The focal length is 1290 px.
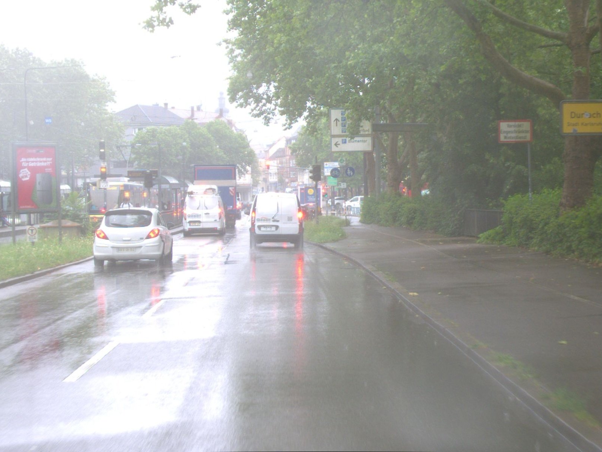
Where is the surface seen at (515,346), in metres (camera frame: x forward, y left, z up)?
(13.04, -2.18, -1.21)

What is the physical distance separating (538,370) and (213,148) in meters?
68.0

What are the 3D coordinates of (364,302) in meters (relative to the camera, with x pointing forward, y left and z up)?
(56.75, -2.81, -3.35)

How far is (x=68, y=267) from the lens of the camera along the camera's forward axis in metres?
29.4

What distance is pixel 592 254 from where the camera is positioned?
2768 centimetres

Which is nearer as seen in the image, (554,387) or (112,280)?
(554,387)

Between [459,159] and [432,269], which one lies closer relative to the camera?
[432,269]

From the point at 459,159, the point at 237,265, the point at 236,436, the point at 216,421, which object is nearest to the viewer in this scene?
the point at 236,436

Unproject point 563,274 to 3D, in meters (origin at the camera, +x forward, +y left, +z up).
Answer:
(24.61, -5.01, -0.92)

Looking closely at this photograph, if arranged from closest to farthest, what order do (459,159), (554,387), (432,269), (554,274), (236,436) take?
(236,436)
(554,387)
(554,274)
(432,269)
(459,159)

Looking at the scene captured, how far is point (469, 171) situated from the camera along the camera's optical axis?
4507 cm

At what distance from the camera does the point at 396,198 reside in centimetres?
7065

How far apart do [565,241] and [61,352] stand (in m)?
14.5

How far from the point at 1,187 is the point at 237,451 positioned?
229 ft

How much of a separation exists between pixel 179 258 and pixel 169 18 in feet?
21.3

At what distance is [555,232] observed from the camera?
31.8 meters

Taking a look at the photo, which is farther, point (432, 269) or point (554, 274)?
point (432, 269)

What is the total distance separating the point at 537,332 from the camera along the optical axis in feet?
45.2

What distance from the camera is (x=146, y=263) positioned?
30589 millimetres

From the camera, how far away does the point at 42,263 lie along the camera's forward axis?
2802cm

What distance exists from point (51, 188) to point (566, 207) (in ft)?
46.4

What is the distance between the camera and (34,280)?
25677 mm

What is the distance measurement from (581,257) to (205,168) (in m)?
51.1
